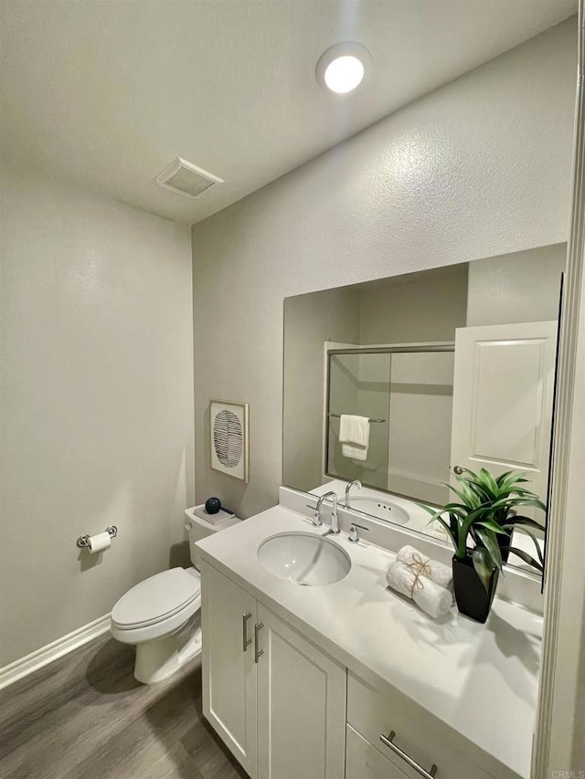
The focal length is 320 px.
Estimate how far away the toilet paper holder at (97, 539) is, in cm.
175.4
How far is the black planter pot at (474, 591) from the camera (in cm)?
91.7
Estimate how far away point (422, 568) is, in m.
1.024
